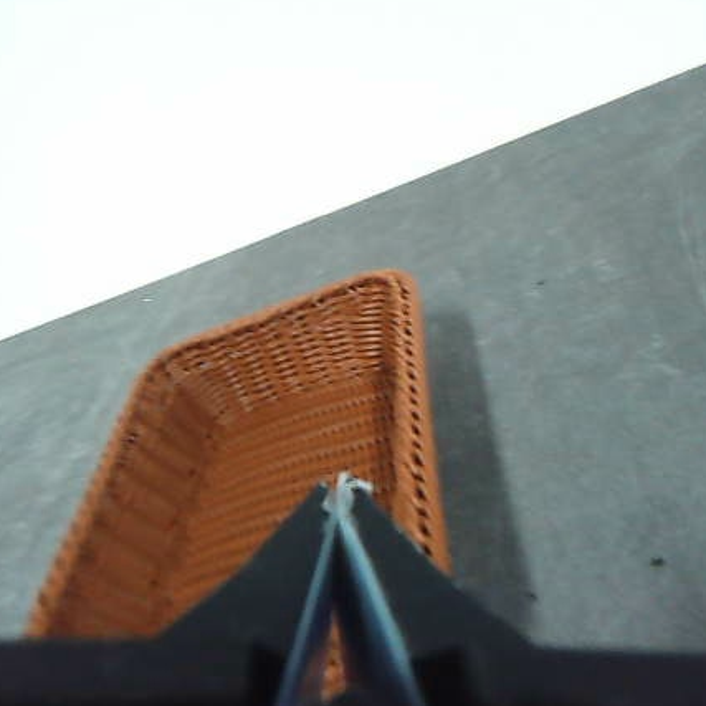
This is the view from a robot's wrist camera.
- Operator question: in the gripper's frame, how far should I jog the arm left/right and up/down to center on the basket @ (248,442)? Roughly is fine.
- left 61mm; down 152mm
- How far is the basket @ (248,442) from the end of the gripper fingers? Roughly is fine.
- about 351mm
